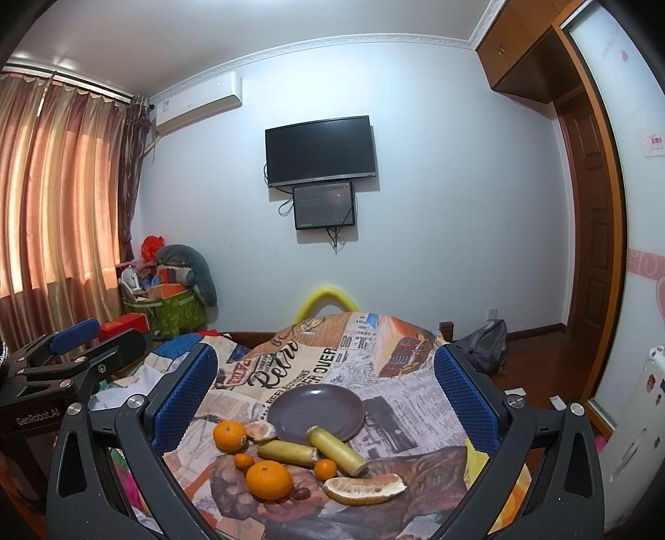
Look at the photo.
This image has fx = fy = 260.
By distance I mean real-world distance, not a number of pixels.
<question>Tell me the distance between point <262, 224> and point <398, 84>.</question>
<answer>5 feet</answer>
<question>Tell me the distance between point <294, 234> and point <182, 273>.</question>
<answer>3 feet</answer>
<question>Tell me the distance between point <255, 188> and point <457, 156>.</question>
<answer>5 feet</answer>
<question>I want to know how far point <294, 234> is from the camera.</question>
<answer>6 feet</answer>
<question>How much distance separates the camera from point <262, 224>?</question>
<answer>6 feet</answer>
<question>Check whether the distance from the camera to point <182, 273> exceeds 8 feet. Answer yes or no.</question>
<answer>no</answer>
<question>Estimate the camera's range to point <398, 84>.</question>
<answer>5 feet</answer>
